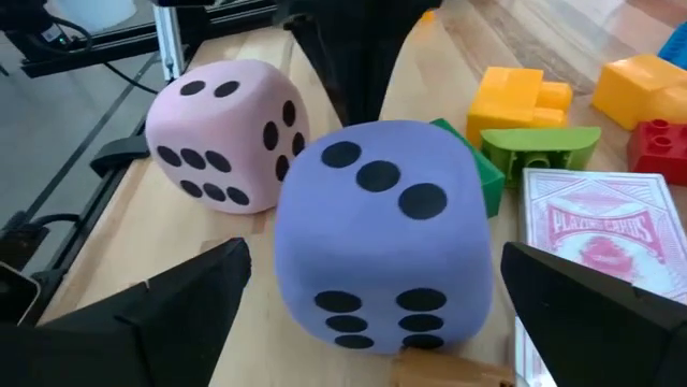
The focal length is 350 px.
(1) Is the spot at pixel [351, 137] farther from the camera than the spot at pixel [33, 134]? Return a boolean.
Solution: false
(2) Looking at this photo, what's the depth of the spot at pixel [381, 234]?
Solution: The spot at pixel [381, 234] sits about 10.6 cm away.
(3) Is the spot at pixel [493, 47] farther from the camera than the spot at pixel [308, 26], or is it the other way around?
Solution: I think the spot at pixel [493, 47].
